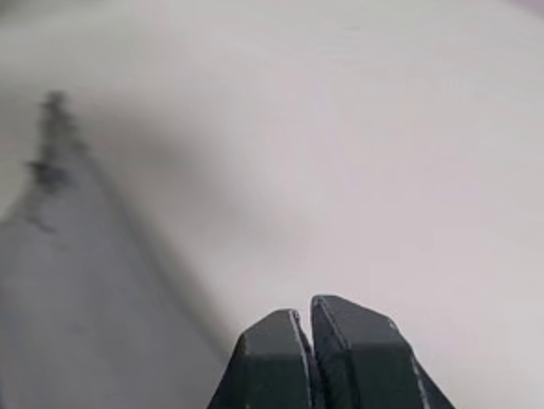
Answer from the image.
### I'm wondering how far the point at (286, 324) is from the point at (58, 303). (Unit: m) Number only.
0.151

### How far does the point at (99, 350) lie from the point of view of this shot in m? Number only.
0.209

### Figure out the depth difference between the point at (205, 179) and the closer point at (86, 333)
(Unit: m) Number only.
0.066

### Give me the range from the camera to the point at (286, 324). (Unit: m) Number only.
0.086

